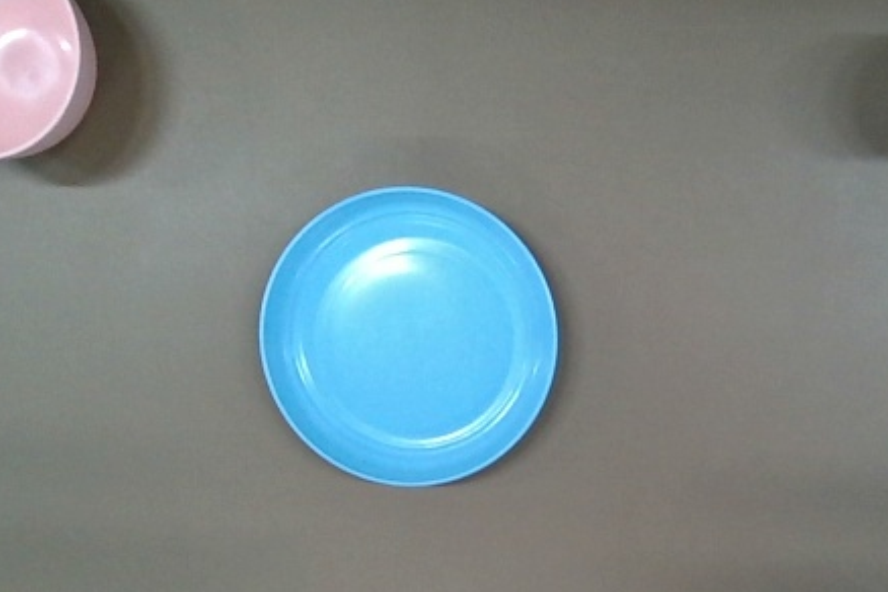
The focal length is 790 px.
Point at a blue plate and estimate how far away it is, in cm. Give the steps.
Position in the image: (410, 315)
Opposite edges: (260, 336), (556, 336)
Size in pixels = 556 - 260 = 296 px
Actual size ≈ 19.9 cm
Distance = focal length × actual size / size in pixels = 790 × 19.9 / 296 = 53.1 cm
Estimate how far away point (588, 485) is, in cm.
55.5
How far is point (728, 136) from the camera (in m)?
0.521
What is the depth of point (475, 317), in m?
0.535
